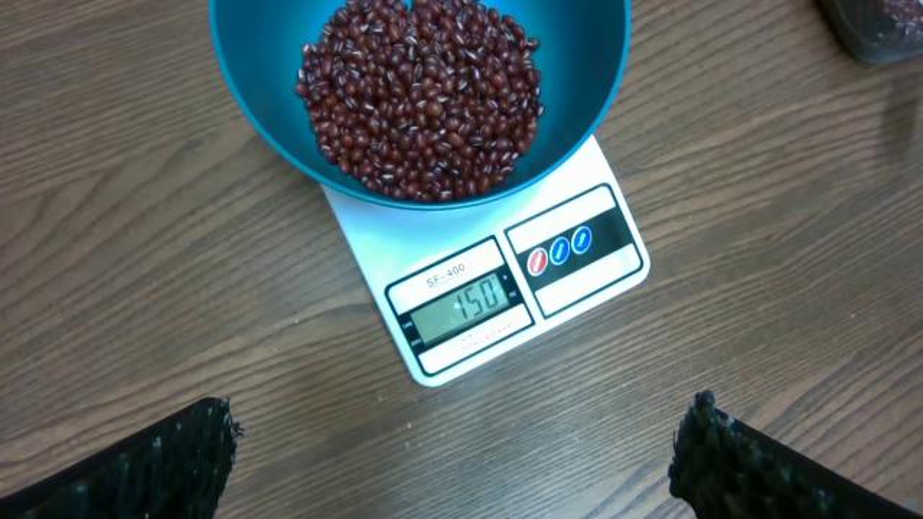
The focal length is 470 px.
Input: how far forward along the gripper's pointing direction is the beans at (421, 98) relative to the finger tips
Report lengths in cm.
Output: 16.4 centimetres
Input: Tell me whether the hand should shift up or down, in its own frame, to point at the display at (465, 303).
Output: down
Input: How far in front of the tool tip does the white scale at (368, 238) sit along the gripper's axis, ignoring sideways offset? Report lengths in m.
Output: 0.162 metres
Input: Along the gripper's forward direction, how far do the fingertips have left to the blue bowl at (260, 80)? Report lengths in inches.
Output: 5.7 inches
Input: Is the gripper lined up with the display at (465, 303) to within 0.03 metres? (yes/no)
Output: no
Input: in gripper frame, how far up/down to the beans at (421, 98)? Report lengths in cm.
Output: up 4.4 centimetres
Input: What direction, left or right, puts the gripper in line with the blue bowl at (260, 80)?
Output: left
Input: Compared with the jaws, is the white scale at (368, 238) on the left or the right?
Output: left
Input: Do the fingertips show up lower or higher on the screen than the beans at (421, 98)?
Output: lower
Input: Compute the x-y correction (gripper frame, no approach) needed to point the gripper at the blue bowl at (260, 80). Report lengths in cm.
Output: left 8.7 centimetres / up 5.4 centimetres
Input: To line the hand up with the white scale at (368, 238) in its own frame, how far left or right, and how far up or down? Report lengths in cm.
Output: left 5.1 centimetres / down 2.8 centimetres
